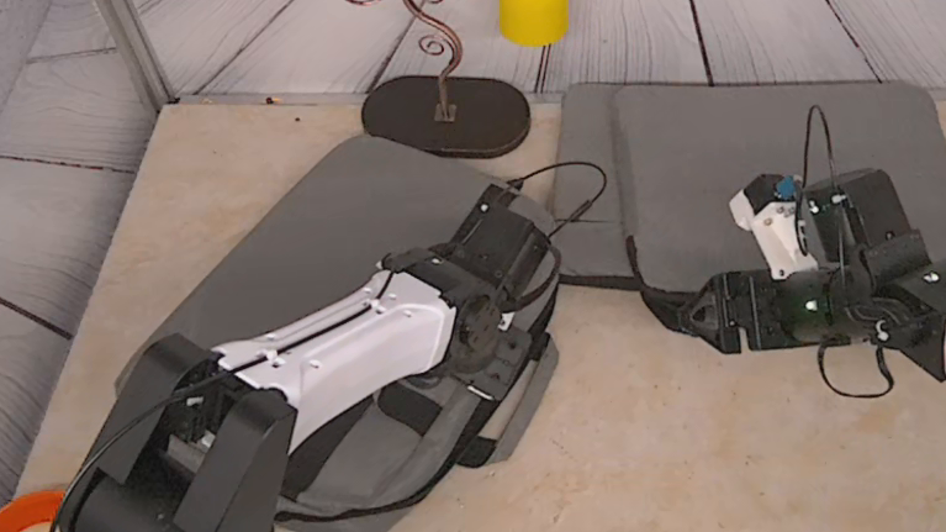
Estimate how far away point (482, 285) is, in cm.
68.5
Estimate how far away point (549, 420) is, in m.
0.94
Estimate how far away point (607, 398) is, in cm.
95.8
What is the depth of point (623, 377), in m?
0.97
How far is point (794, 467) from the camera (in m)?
0.91
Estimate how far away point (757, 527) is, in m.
0.87
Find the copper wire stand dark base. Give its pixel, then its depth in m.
(442, 115), 1.191 m
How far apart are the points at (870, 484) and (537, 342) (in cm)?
35.1
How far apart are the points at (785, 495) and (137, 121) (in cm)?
92.2
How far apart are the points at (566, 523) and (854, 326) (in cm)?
34.8
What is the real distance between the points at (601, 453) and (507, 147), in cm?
40.9
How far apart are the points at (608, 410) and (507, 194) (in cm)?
26.0
